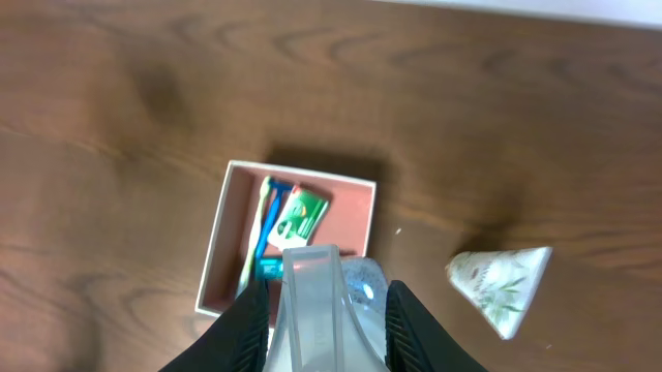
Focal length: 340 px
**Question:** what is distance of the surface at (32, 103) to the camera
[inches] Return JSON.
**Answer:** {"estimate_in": 24.3}

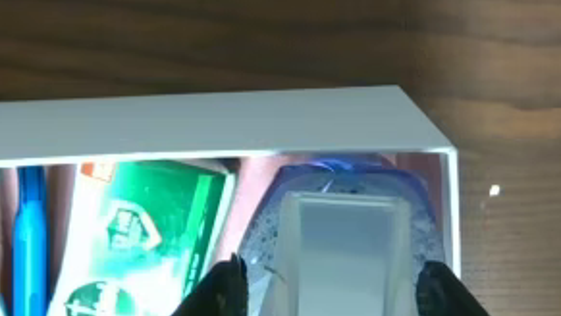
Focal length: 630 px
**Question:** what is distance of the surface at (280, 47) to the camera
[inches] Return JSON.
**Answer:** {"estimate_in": 9.5}

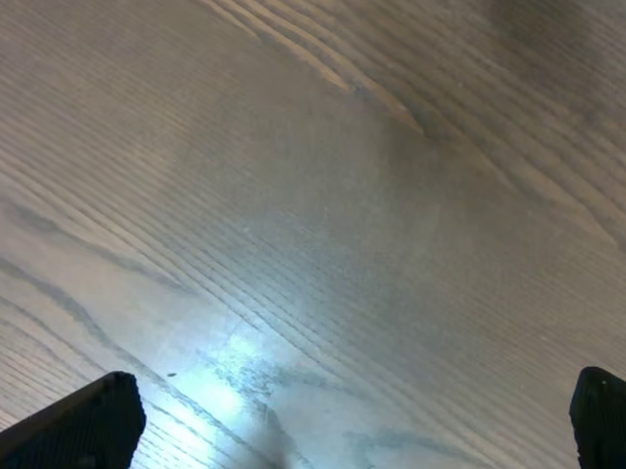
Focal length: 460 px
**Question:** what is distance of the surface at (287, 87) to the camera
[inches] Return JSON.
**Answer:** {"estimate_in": 12.8}

